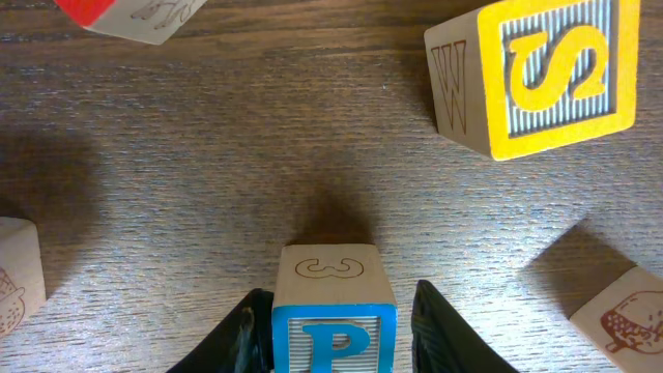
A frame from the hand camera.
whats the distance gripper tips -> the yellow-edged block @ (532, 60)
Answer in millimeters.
78 mm
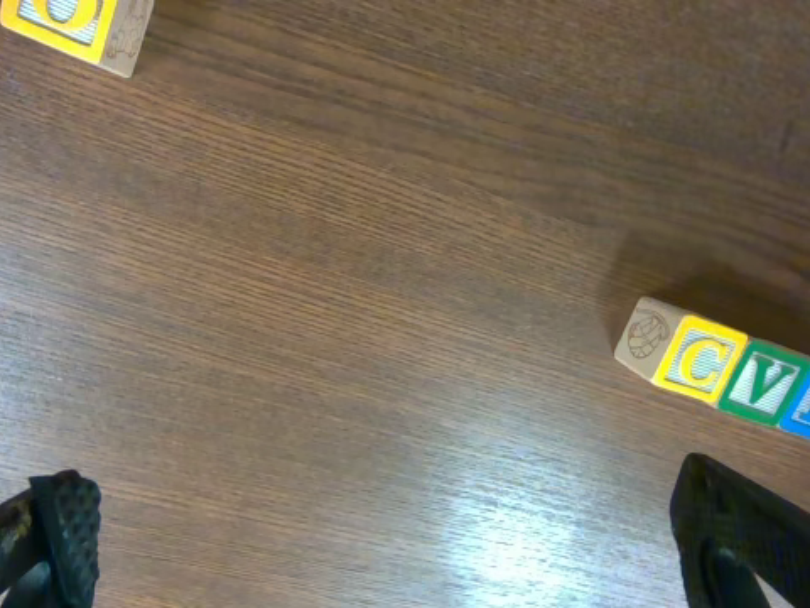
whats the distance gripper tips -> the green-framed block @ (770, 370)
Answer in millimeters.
195 mm
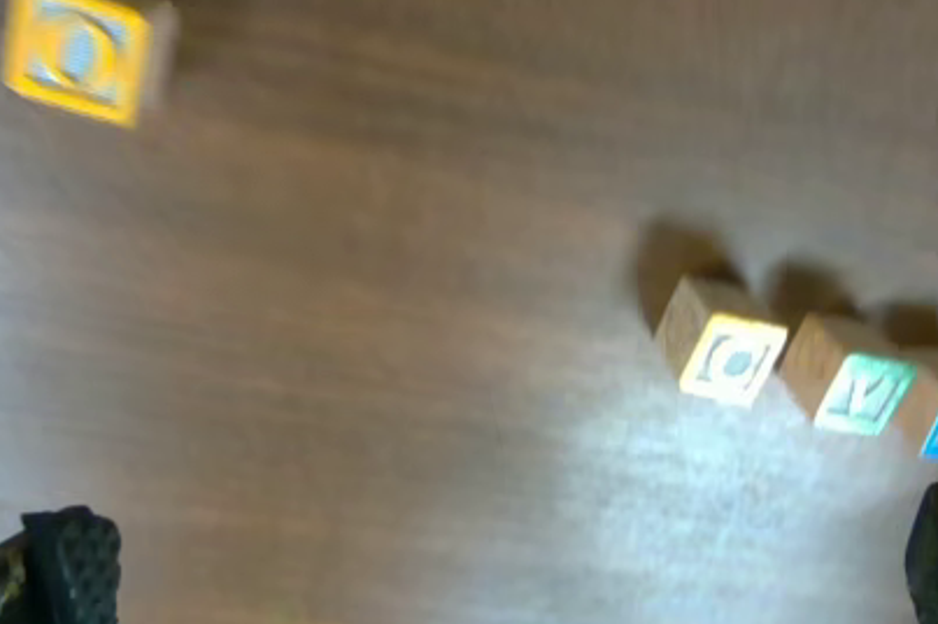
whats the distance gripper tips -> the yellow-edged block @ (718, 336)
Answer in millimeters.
178 mm
